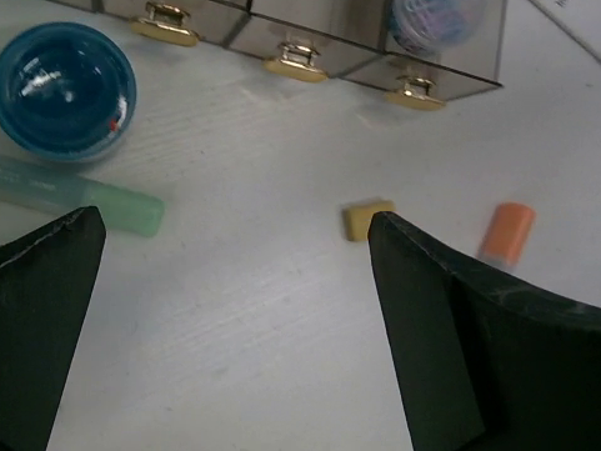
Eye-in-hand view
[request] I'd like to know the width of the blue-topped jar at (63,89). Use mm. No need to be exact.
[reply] 64 millimeters wide.
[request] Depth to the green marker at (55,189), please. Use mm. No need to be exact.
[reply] That's 271 millimeters.
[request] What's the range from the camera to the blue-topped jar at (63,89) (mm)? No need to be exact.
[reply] Roughly 219 millimeters.
